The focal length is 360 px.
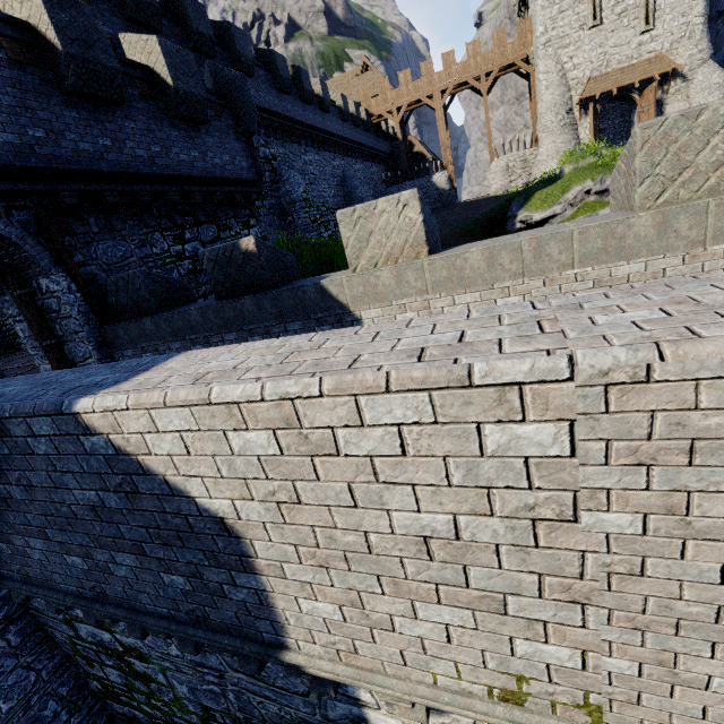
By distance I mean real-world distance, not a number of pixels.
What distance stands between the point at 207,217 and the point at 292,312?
313 inches

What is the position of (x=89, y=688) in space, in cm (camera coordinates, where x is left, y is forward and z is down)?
(580, 771, 696)

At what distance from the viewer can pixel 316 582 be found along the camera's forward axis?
8.52 ft

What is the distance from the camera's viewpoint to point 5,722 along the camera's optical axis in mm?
6473

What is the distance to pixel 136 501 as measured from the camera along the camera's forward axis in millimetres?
2969

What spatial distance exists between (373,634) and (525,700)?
1045 mm

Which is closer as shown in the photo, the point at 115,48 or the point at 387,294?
the point at 387,294

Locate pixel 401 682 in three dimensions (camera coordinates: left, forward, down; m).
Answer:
(-0.29, 2.70, 2.39)

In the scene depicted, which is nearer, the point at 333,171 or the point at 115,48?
the point at 115,48

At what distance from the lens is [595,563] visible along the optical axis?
1771 mm

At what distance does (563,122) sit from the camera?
2797 centimetres

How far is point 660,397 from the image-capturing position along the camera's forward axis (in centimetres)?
138

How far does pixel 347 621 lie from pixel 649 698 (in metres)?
1.83

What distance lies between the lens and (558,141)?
28.5 metres

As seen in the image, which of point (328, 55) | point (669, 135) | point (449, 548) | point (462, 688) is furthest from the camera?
point (328, 55)

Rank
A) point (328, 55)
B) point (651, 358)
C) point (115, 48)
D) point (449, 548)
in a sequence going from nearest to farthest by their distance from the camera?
point (651, 358)
point (449, 548)
point (115, 48)
point (328, 55)

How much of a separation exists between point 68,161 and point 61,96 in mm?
1411

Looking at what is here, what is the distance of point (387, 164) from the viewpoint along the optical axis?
42625mm

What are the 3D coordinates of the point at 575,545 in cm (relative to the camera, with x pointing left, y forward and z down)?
(-104, 177, 90)

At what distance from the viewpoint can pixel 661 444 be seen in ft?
4.74

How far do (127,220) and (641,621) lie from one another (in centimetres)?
1190

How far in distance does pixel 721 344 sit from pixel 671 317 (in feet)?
0.99

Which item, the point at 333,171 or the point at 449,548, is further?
the point at 333,171
